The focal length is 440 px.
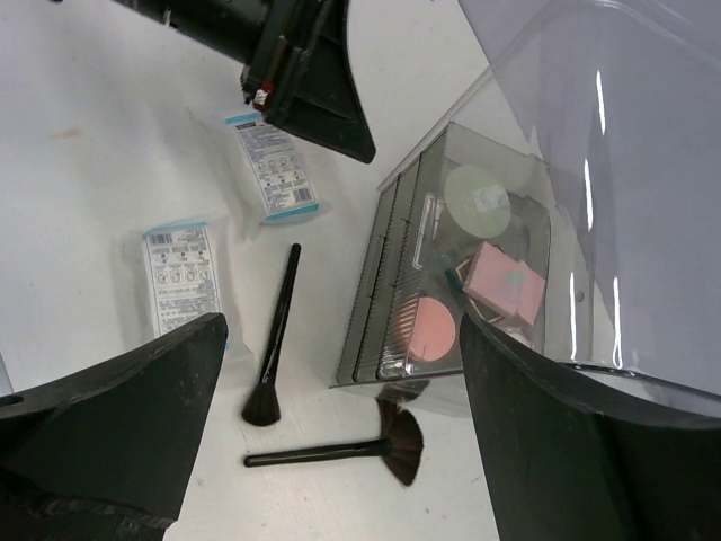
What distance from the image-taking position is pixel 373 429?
46.8 centimetres

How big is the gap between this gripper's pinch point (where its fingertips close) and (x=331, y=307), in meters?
0.34

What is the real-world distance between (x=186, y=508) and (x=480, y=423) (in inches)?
14.11

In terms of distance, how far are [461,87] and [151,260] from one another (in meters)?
0.51

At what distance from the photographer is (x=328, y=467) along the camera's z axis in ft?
1.44

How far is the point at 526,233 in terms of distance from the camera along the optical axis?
44.3cm

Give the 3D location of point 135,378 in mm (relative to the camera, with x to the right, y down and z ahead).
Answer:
(-47, 21, 91)

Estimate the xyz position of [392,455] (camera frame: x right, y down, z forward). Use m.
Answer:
(0.033, 0.188, 0.464)

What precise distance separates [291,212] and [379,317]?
0.15 metres

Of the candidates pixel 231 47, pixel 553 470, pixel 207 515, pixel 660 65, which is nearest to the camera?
pixel 553 470

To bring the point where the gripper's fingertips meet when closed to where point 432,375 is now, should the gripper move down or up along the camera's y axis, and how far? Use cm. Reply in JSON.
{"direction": "down", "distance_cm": 6.3}

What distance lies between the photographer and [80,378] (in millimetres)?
89

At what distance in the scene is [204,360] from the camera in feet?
0.43

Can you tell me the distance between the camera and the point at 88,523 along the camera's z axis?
0.258 feet

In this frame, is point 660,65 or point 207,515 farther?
point 207,515

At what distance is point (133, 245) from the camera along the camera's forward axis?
42.6 centimetres

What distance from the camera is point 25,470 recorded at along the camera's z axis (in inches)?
2.43

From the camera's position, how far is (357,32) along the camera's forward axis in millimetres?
609

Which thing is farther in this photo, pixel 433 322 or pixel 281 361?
pixel 281 361

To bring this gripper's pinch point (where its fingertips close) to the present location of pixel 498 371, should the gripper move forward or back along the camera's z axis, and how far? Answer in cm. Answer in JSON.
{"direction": "back", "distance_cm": 3.8}

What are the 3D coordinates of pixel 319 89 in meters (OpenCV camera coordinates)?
(-0.027, -0.121, 0.283)

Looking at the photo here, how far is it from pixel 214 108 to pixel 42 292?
259 mm

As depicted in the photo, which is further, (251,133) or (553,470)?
(251,133)

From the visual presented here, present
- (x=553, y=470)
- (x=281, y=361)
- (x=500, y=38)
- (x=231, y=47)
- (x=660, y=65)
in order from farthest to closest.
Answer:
(x=500, y=38), (x=281, y=361), (x=660, y=65), (x=231, y=47), (x=553, y=470)

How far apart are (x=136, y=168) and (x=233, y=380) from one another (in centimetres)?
23.7

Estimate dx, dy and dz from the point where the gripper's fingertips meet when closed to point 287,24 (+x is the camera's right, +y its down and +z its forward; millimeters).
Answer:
(-38, -170, 116)

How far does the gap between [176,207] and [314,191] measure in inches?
5.66
